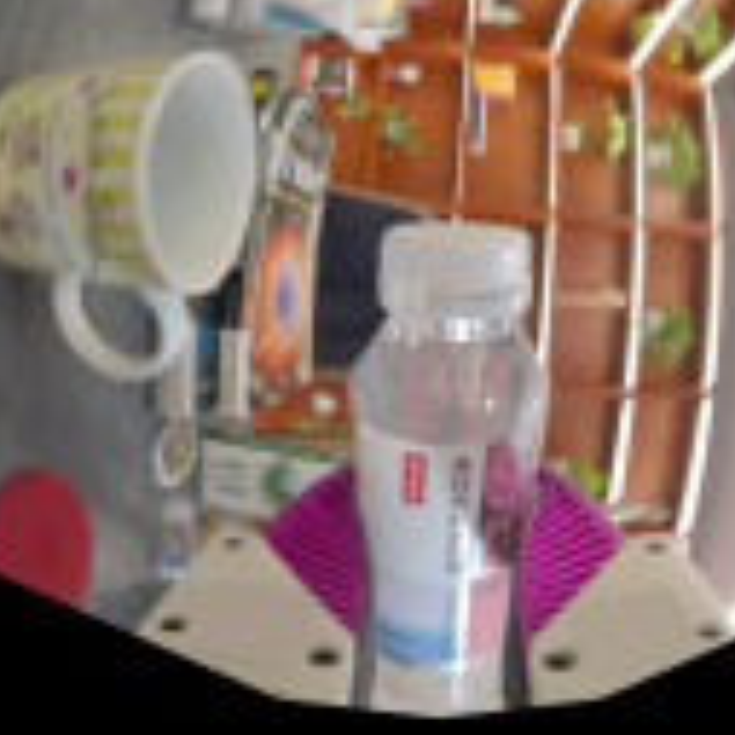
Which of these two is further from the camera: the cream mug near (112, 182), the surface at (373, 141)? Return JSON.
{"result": "surface at (373, 141)"}
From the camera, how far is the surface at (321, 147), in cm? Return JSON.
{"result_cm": 41.4}
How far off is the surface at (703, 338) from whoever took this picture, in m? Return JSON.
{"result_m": 2.132}
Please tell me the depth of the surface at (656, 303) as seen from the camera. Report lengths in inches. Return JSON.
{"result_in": 87.0}
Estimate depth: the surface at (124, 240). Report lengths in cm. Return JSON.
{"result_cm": 12.6}
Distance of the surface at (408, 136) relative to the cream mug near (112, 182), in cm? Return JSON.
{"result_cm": 237.4}
